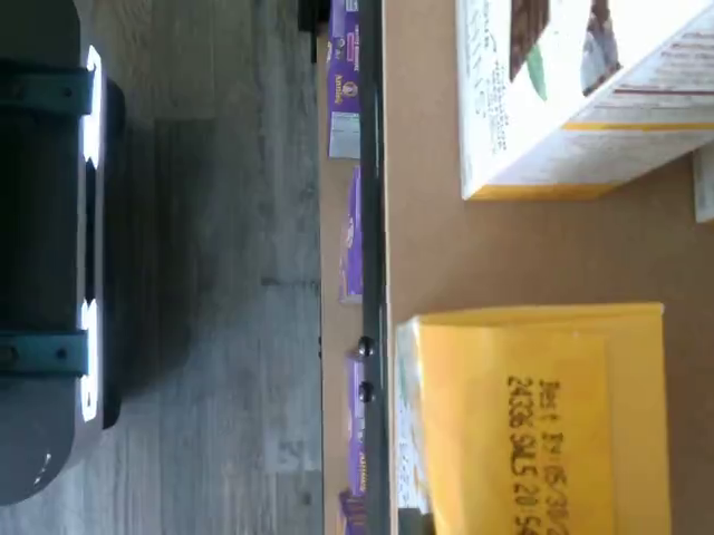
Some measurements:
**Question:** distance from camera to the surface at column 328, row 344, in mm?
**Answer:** 918

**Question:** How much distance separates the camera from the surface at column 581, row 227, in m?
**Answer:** 0.268

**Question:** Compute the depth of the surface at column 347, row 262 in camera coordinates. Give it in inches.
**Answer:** 30.3

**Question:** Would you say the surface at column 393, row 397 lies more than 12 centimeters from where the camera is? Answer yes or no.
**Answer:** yes

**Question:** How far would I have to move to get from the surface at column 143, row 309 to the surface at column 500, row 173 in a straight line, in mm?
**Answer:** 838

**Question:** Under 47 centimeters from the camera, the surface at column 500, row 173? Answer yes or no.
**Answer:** yes

